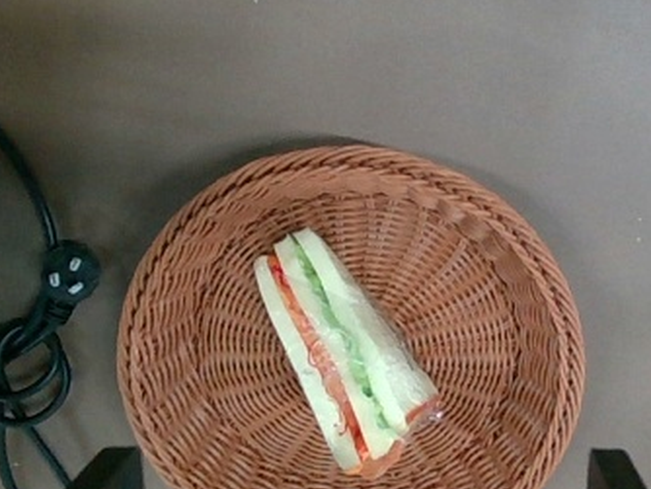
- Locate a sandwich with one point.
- (342, 349)
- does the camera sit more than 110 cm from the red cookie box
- Not visible.
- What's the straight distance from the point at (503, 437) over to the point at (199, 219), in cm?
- About 25.2 cm.
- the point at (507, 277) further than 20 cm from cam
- Yes.
